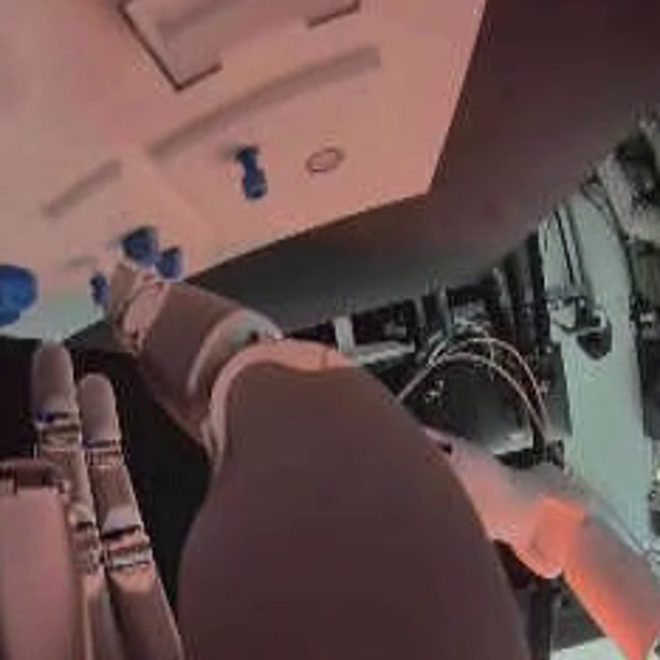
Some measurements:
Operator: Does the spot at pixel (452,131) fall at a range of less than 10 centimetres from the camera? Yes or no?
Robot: no
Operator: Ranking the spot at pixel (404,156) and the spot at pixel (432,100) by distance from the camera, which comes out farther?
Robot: the spot at pixel (404,156)
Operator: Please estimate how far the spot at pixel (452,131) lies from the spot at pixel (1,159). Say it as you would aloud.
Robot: twenty-five centimetres
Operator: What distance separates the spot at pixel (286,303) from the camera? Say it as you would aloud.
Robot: fifty-two centimetres
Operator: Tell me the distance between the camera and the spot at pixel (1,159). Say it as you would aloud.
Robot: twelve centimetres
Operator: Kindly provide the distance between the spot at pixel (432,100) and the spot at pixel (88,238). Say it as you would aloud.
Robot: twenty-one centimetres
